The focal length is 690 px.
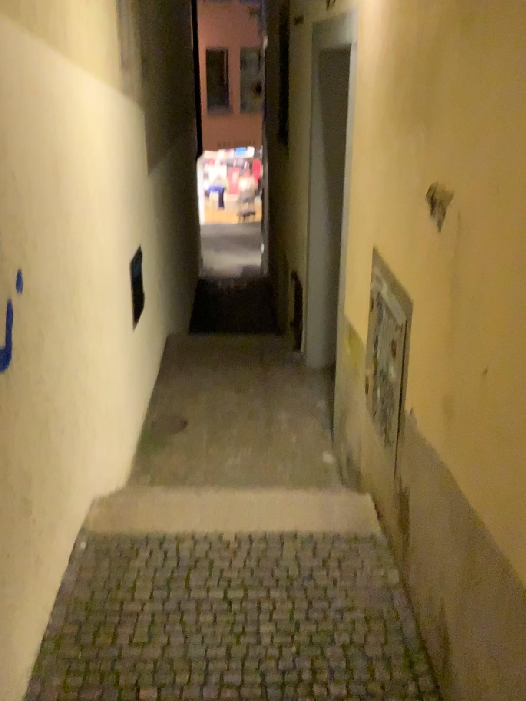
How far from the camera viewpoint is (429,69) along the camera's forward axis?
2301 millimetres

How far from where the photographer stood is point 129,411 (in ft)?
15.0

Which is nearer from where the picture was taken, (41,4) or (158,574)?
(41,4)

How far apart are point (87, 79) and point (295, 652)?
8.94ft

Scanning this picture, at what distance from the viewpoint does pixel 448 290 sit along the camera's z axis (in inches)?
83.9

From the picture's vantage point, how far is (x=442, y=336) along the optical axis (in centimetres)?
222

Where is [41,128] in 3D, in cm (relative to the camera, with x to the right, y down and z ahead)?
(-81, -82, 251)

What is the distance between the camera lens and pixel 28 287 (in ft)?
7.56

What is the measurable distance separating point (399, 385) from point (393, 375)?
0.10m

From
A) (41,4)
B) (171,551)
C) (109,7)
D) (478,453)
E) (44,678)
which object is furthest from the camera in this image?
(109,7)

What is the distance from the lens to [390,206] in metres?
2.96

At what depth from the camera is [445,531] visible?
7.24ft

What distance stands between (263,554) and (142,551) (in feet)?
1.70

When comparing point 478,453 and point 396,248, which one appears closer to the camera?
point 478,453

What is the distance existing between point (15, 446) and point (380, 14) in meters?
2.45

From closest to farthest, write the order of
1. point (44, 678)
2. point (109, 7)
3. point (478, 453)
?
point (478, 453) → point (44, 678) → point (109, 7)

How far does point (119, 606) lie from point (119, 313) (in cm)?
199

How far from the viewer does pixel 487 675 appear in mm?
1833

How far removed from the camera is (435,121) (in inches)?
88.2

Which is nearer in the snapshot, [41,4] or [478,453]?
[478,453]

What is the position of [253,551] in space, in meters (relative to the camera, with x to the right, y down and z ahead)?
(-0.04, 0.86, 3.00)

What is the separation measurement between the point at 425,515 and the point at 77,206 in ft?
6.42

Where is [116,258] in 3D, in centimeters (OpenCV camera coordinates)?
(-86, -54, 406)
